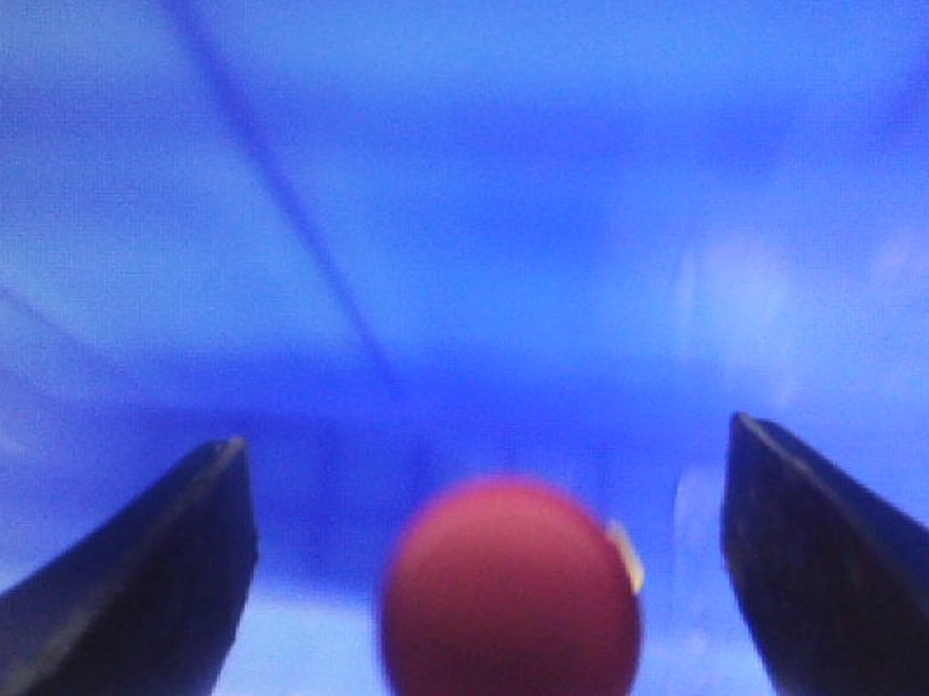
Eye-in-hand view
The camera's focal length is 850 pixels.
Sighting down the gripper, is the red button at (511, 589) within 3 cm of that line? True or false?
true
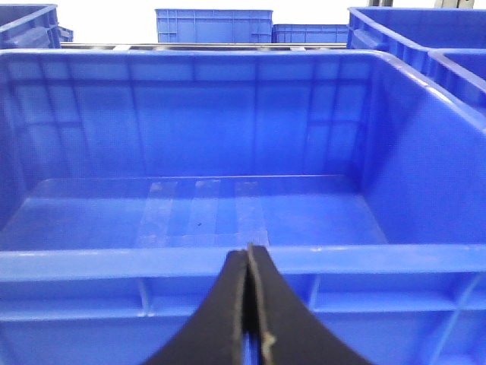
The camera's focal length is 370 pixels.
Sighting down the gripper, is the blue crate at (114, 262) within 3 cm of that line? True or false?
false
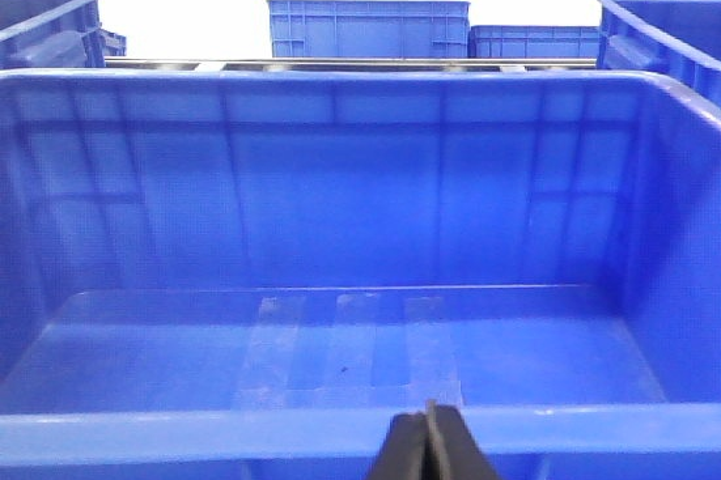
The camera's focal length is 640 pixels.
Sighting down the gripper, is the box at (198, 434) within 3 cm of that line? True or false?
false
